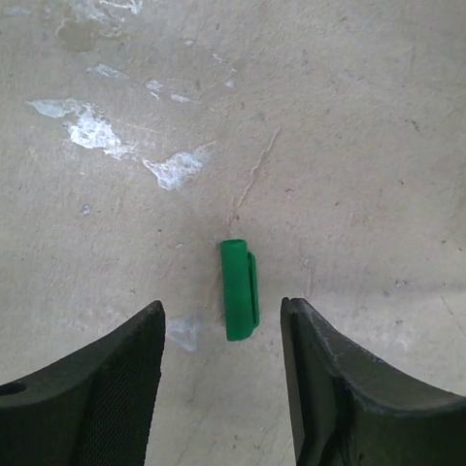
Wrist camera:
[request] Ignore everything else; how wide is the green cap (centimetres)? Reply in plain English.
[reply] I'd say 1.5 cm.
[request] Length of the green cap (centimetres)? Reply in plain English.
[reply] Maybe 4.3 cm.
